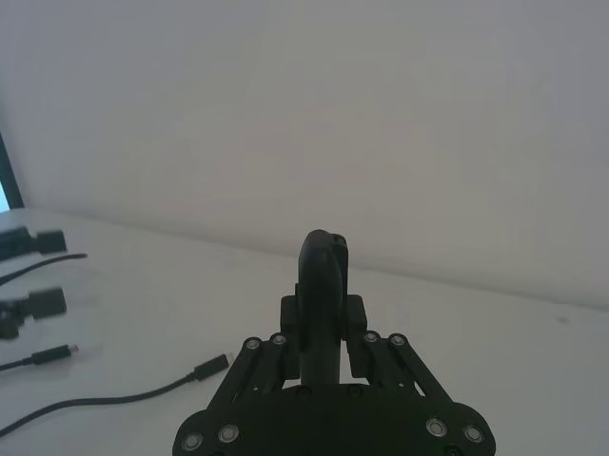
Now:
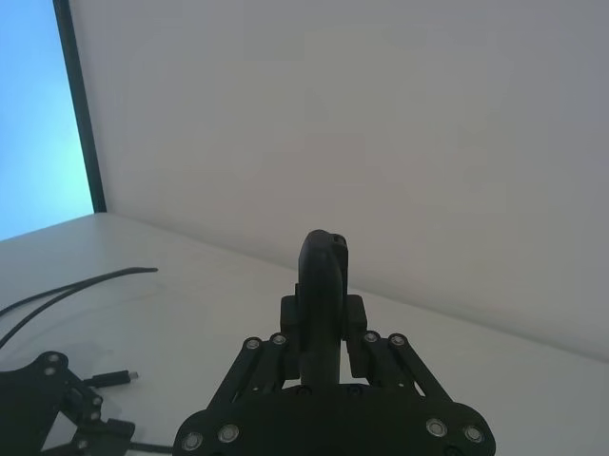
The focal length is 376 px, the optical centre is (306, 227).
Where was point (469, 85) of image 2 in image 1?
[357, 65]
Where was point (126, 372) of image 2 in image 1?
[65, 347]
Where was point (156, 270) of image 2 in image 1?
[86, 256]
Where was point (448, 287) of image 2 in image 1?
[359, 244]
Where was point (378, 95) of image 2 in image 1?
[282, 76]
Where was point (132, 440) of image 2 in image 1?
[78, 400]
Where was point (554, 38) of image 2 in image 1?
[418, 24]
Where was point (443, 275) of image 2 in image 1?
[354, 233]
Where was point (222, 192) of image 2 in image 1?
[146, 177]
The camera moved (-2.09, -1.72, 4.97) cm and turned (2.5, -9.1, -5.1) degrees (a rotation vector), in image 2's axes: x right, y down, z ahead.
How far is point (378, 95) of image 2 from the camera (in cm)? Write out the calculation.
Same point in image 1: (282, 76)
Lens distortion: small
Without the rotation = (282, 76) rotated by (-2.5, 9.1, 5.1) degrees = (354, 95)
Shift in x = 354 - 378 = -24 px
Pixels from centre = 354 - 306 = 48 px
Depth = (focal length · move right - pixels from centre · move ahead) / shift = (376 · (-2.09) - 48 · 4.97) / (-24) = (-785.84 - 238.56) / (-24) = -1024.4 / (-24) = 42.7 cm
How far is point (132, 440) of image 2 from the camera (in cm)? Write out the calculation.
Same point in image 1: (78, 400)
Lens distortion: small
Without the rotation = (78, 400) rotated by (-2.5, 9.1, 5.1) degrees = (136, 388)
Shift in y = 388 - 440 = -52 px
Pixels from centre = 388 - 227 = 161 px
Depth = (focal length · move down - pixels from centre · move ahead) / shift = (376 · (-1.72) - 161 · 4.97) / (-52) = (-646.72 - 800.17) / (-52) = -1446.89 / (-52) = 27.8 cm
